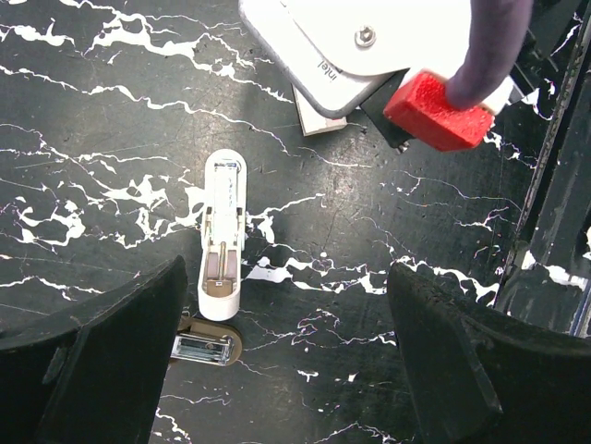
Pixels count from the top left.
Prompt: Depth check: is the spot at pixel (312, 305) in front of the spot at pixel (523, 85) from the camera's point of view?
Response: no

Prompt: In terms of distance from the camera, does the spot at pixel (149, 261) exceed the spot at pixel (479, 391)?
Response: yes

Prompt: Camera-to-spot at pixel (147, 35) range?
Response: Its depth is about 9.2 inches.

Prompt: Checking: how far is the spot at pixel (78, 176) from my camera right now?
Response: I'd say 9.3 inches.

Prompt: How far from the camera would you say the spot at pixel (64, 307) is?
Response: The depth is 9.6 inches.

